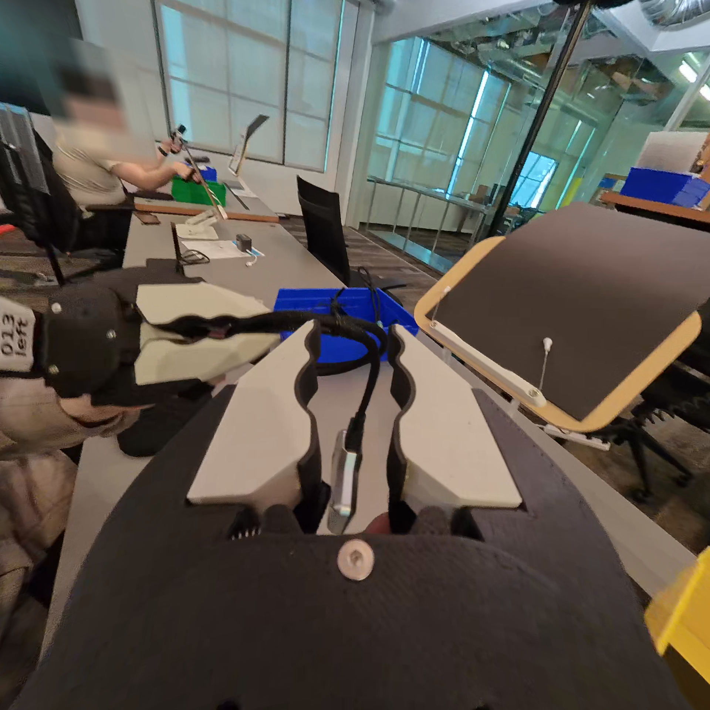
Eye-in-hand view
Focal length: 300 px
Determine whether the point at (165, 304) is positioned farther from the camera than the point at (688, 348).
no
Is the separation between the point at (43, 510) and the camera under 60 centimeters?
yes
From the viewpoint of this shot, is the point at (559, 286) under 20 centimeters away?
no
Is the camera more than 100 centimeters away from the point at (586, 474)?
no
Which is closest to the camera between the point at (564, 98) and the point at (640, 16)?
the point at (640, 16)
